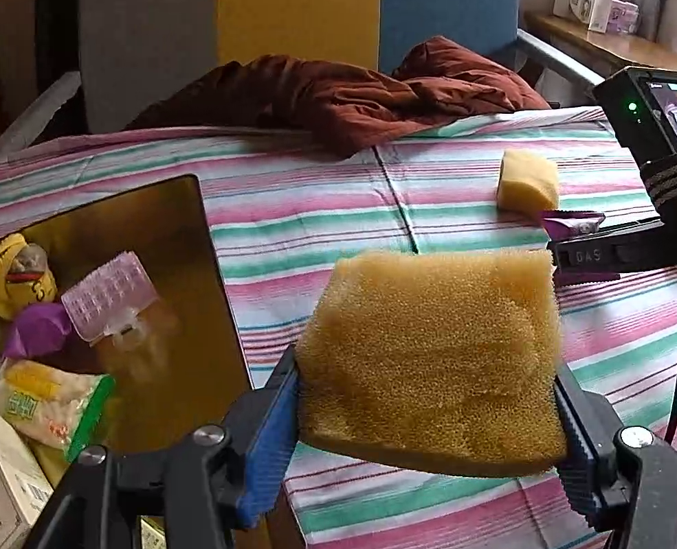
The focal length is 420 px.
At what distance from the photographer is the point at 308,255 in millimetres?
316

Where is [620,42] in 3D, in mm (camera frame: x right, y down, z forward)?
(814, -695, 908)

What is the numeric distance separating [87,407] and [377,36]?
3.066 ft

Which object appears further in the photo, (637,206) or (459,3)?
(459,3)

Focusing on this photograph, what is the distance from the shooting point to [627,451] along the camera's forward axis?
0.064m

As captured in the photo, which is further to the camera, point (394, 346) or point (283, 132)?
point (283, 132)

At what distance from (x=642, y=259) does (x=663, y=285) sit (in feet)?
0.600

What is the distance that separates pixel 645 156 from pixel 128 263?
0.312 metres

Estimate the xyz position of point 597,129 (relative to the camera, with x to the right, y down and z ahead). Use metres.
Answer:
(0.359, -0.204, 0.487)

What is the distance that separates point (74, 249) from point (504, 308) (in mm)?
335

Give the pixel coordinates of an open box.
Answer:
(203, 241)

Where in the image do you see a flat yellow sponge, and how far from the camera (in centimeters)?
(434, 358), 10.2 centimeters

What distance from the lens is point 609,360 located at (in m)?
0.235

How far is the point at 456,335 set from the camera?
102 millimetres

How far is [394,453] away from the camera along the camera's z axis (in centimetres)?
9.3

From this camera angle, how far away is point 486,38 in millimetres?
886

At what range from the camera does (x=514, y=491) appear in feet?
0.597

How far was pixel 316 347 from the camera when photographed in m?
0.113

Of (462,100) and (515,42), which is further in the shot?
(515,42)
